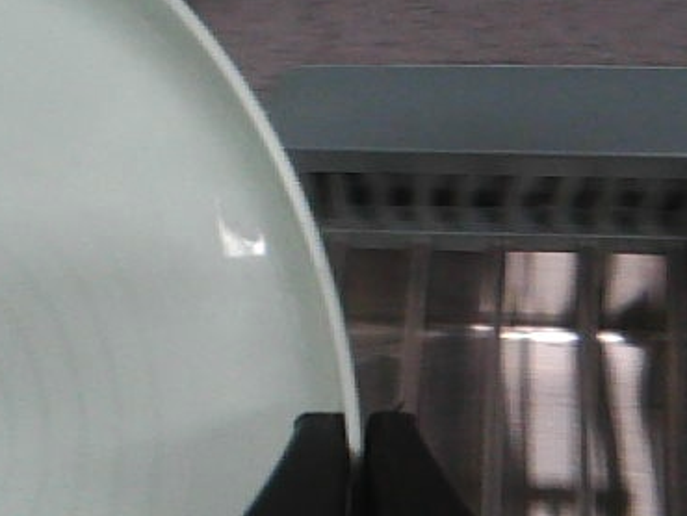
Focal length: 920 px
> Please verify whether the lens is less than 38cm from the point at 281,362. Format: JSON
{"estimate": true}
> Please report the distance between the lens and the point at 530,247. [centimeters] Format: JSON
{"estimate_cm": 35.9}
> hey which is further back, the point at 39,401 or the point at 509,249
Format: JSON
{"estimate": "point at 509,249"}
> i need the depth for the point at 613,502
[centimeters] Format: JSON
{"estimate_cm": 31.8}
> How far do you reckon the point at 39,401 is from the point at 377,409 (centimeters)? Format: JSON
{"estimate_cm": 19.0}
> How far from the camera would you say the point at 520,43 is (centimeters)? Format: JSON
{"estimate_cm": 34.4}
